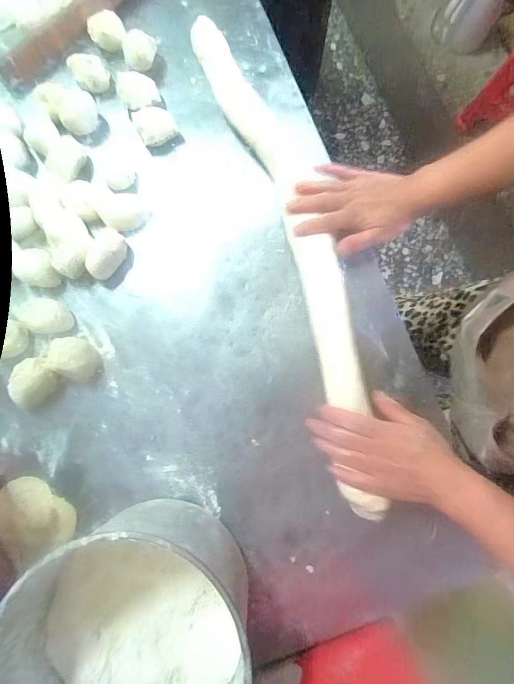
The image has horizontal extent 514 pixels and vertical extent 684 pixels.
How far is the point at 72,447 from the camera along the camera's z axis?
448mm

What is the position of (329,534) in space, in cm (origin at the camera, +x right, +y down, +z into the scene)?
(8.6, 23.1, 42.3)

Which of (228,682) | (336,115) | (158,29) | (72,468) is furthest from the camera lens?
(336,115)

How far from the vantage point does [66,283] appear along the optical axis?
489 millimetres

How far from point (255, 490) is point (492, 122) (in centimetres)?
164.4

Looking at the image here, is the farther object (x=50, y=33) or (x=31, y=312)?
(x=50, y=33)

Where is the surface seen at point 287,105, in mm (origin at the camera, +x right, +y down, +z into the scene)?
(46, -356, 530)

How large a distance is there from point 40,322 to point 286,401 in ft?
1.07

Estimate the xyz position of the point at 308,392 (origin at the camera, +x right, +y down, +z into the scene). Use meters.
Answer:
(0.066, 0.064, 0.445)

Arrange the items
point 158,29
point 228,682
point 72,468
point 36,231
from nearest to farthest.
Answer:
point 228,682
point 72,468
point 36,231
point 158,29

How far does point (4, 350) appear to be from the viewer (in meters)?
0.45

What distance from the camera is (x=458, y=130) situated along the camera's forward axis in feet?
4.59

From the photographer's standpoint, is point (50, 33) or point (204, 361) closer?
point (204, 361)

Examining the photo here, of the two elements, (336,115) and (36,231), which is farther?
(336,115)

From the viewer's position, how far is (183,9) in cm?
57.0

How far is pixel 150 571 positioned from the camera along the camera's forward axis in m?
0.39

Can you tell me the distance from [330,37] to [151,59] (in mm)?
1391

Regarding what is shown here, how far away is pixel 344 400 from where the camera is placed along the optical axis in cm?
41.1

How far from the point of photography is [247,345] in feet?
1.52

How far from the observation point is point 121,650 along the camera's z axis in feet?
1.17

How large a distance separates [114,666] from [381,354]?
0.45 m

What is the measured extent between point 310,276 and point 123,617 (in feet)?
1.42

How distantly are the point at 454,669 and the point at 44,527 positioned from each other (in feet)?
3.33
